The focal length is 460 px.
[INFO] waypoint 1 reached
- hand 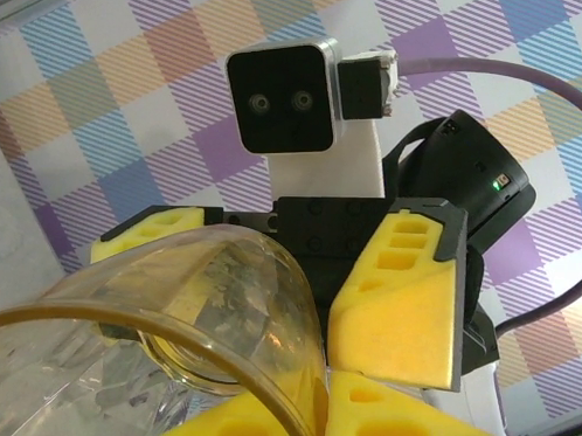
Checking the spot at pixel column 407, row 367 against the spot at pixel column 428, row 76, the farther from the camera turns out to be the spot at pixel column 428, row 76.
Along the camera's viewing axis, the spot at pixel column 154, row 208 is 7.5 in out.
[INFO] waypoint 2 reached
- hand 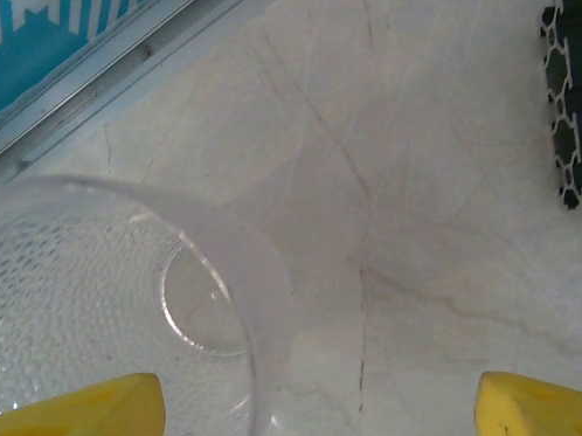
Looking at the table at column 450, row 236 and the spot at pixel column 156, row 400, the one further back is the table at column 450, row 236.
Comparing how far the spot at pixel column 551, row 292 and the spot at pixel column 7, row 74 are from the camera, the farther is the spot at pixel column 7, row 74.
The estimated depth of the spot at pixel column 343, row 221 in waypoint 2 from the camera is 5.9 in.
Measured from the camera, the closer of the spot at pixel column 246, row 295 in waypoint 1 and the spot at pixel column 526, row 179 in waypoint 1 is the spot at pixel column 246, row 295 in waypoint 1.
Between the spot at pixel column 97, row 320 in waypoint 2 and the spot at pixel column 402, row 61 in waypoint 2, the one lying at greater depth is the spot at pixel column 97, row 320 in waypoint 2.
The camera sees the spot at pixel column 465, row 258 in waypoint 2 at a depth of 5.6 in.
